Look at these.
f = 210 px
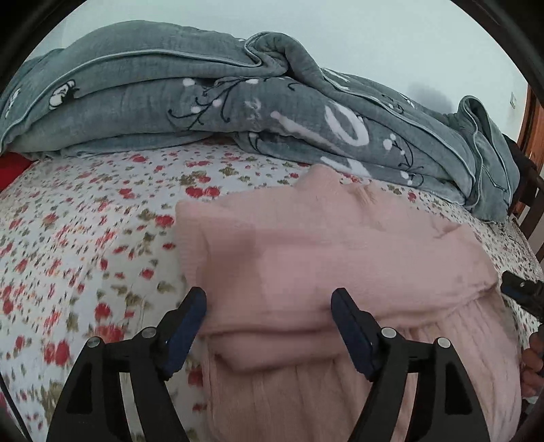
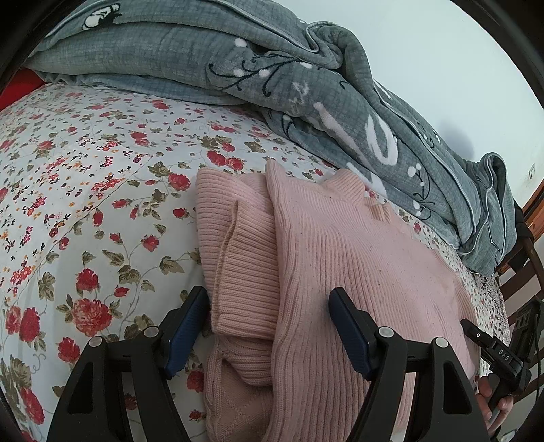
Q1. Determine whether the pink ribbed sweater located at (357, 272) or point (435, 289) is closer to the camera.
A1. The pink ribbed sweater located at (357, 272)

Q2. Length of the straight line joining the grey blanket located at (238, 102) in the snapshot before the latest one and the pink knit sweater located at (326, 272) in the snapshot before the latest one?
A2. About 272 mm

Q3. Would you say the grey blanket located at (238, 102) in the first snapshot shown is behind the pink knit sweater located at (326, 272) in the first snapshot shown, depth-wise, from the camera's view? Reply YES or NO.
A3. YES

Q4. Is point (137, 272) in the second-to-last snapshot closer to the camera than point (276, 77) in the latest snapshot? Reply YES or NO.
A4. YES

